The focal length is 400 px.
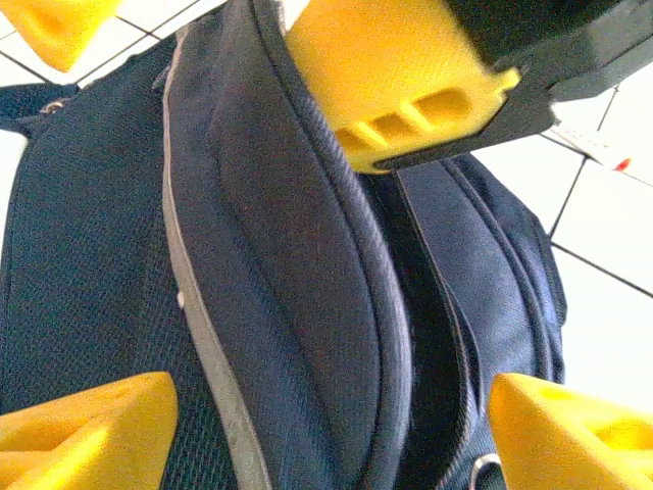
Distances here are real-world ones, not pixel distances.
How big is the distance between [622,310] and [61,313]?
321mm

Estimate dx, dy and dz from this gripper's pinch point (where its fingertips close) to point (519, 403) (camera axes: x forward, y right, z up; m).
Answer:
(-0.014, 0.038, 0.003)

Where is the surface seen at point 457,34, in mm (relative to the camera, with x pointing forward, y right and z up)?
(64, 21, 34)

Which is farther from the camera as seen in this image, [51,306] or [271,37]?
[51,306]

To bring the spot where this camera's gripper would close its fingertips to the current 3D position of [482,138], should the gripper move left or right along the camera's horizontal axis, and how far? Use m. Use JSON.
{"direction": "right", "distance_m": 0.031}

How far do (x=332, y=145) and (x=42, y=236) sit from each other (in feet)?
0.501

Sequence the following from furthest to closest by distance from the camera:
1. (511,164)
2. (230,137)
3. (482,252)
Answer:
(511,164) > (482,252) > (230,137)

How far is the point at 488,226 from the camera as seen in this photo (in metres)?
0.158

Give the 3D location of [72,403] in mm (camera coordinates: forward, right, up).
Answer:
(74, -47, -29)

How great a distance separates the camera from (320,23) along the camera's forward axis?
0.080 meters

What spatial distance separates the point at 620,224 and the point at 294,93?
0.319 metres

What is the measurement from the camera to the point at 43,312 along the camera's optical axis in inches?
5.97

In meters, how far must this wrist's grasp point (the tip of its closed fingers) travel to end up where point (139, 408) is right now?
0.041

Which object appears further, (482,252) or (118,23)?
(118,23)

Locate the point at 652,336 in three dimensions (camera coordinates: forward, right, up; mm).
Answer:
(260, 213, -58)

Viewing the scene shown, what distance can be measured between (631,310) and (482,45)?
0.933 ft

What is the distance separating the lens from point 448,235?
152 millimetres

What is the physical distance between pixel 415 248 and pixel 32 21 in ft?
0.364

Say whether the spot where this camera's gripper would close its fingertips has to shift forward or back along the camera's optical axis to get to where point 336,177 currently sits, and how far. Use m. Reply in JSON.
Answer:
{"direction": "back", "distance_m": 0.020}

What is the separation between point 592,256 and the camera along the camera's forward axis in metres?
0.286

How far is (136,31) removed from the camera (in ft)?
1.273

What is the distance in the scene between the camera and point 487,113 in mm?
74

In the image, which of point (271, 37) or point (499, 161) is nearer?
point (271, 37)

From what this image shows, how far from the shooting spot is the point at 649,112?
1.182 ft

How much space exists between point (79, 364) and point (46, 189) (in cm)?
8.9

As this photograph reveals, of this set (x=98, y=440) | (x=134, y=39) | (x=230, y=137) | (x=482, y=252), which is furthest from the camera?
(x=134, y=39)

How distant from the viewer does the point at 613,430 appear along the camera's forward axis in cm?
7.2
